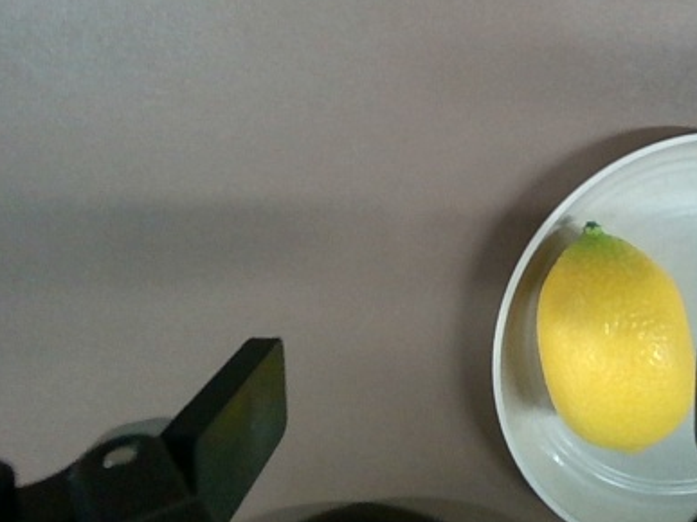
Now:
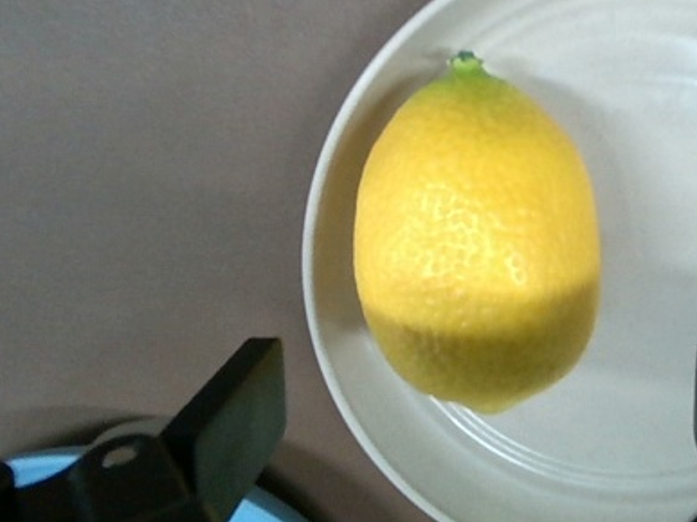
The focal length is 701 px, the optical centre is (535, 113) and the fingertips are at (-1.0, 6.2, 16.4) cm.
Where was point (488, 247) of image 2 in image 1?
[647, 352]
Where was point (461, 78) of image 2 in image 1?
[597, 241]
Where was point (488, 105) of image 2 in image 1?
[623, 260]
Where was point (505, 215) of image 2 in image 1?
[654, 330]
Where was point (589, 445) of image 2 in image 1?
[671, 466]
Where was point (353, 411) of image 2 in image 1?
[527, 465]
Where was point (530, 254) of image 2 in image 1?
[667, 354]
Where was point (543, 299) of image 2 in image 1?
[674, 382]
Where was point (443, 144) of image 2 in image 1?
[608, 291]
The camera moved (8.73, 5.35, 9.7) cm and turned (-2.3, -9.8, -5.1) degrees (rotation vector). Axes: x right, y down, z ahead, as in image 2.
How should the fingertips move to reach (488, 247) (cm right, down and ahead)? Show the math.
Match in image 1: (647, 352)
Lens distortion: small
Corrected for the turn = (647, 352) rotated by (2.3, 9.8, 5.1) degrees = (751, 345)
Parallax in x = 751 − 488 = 263 px
Pixels from centre = 751 − 535 = 216 px
Depth = (focal length × move right − pixels from centre × move ahead) / parallax = (701 × 8.73 − 216 × 9.7) / 263 = (6119.73 − 2095.2) / 263 = 4024.53 / 263 = 15.3 cm
Right of the camera = (x − centre x) × depth / focal length = (488 − 535) × 15.3 / 701 = -1.0 cm
Down from the camera = (y − centre y) × depth / focal length = (247 − 113) × 15.3 / 701 = 2.9 cm
From the fingertips = (right, down, depth) − fingertips = (-1.0, 2.9, 15.3) − (-1.0, 6.2, 16.4) = (0.0, -3.3, -1.1) cm
Between the fingers? no
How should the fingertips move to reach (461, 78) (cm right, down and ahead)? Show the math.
Match in image 1: (597, 241)
Lens distortion: small
Corrected for the turn = (597, 241) rotated by (2.3, 9.8, 5.1) degrees = (709, 226)
Parallax in x = 709 − 461 = 248 px
Pixels from centre = 709 − 535 = 174 px
Depth = (focal length × move right − pixels from centre × move ahead) / parallax = (701 × 8.73 − 174 × 9.7) / 248 = (6119.73 − 1687.8) / 248 = 4431.93 / 248 = 17.9 cm
Right of the camera = (x − centre x) × depth / focal length = (461 − 535) × 17.9 / 701 = -1.9 cm
Down from the camera = (y − centre y) × depth / focal length = (78 − 113) × 17.9 / 701 = -0.9 cm
From the fingertips = (right, down, depth) − fingertips = (-1.9, -0.9, 17.9) − (-1.0, 6.2, 16.4) = (-0.9, -7.1, 1.5) cm
Between the fingers? no
